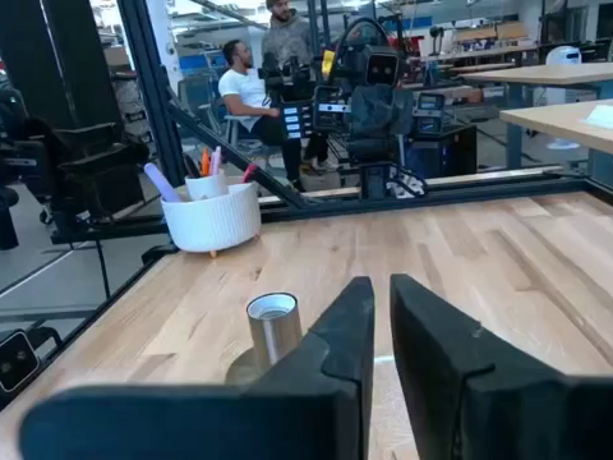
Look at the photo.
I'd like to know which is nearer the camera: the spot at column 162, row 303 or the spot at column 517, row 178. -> The spot at column 162, row 303.
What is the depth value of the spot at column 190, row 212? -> 638 millimeters.
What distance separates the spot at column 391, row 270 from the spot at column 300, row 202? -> 298 millimeters.
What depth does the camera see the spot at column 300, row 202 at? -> 784 millimeters.
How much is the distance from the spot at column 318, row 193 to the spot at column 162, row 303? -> 386 millimeters.
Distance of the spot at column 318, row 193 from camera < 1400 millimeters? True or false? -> True.
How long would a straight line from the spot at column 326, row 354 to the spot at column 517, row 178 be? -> 818 millimeters.
